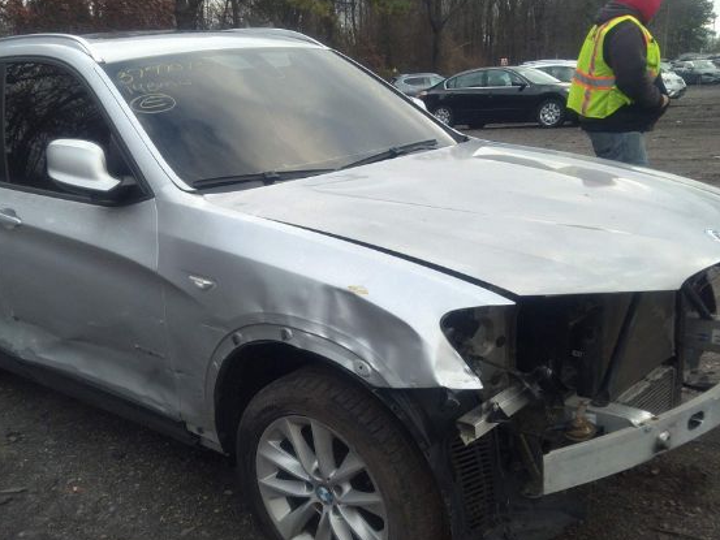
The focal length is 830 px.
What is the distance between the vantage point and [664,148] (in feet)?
47.4

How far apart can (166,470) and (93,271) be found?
1.05m

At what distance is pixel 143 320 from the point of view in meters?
3.11

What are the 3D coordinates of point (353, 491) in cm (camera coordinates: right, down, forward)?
(-2, 70, 260)

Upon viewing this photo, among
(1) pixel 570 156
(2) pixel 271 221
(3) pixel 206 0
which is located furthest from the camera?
(3) pixel 206 0

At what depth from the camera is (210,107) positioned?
11.2 feet

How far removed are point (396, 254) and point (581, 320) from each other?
2.07ft

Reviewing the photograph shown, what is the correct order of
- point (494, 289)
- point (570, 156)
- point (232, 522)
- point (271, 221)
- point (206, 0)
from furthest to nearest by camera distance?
point (206, 0) > point (570, 156) > point (232, 522) > point (271, 221) > point (494, 289)

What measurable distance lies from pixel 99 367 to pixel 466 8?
5667 cm

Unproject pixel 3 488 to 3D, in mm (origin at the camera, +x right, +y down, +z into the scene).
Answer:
(-1620, 992, 3685)

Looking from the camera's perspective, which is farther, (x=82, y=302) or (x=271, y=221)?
(x=82, y=302)

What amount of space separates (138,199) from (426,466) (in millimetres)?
1476

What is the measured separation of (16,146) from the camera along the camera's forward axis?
378 centimetres

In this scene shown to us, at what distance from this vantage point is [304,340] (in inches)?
99.6

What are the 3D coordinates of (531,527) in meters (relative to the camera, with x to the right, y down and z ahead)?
(0.52, 0.78, 2.50)

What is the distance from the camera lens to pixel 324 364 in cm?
260

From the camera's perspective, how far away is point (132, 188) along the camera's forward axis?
10.1 feet

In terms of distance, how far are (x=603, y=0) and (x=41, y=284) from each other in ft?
216

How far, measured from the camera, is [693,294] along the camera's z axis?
3210 millimetres

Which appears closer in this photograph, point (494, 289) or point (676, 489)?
point (494, 289)

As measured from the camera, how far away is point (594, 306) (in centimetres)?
260

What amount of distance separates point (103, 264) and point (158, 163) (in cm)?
46

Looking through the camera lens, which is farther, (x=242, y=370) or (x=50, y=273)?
(x=50, y=273)
